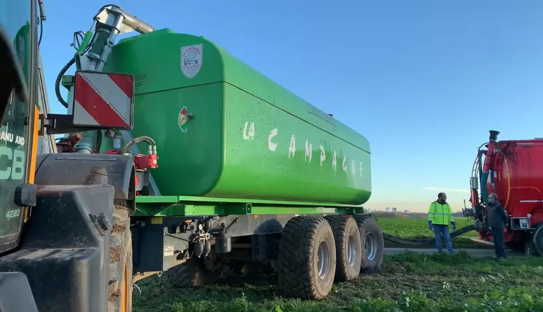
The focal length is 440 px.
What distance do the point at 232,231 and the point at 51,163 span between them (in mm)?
2751

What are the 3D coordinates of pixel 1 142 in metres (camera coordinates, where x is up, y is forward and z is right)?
(0.05, 1.64, -1.01)

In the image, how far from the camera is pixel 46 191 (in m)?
2.07

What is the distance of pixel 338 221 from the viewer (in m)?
7.70

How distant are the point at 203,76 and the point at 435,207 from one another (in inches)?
357

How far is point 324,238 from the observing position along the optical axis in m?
6.60

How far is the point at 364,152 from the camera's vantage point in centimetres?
1045

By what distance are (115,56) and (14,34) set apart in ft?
12.1

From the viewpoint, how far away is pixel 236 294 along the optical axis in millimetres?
6383

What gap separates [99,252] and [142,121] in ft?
11.3

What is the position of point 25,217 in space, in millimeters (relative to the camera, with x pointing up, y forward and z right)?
(-273, 1961, -1097)

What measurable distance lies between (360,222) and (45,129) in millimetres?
7599

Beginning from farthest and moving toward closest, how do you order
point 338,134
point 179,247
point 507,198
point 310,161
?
point 507,198
point 338,134
point 310,161
point 179,247

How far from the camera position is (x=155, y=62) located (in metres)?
5.09

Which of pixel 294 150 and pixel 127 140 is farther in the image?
pixel 294 150

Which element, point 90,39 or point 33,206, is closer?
point 33,206

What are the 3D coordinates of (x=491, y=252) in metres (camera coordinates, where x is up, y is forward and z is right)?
(-2.77, 12.56, 6.30)

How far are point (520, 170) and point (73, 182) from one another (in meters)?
12.2

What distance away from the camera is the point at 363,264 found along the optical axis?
8742 mm

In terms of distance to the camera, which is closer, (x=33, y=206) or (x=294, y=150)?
(x=33, y=206)

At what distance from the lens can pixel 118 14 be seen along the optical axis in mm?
5094

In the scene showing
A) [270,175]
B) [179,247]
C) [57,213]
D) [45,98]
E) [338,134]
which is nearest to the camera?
[57,213]

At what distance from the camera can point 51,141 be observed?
12.1 ft
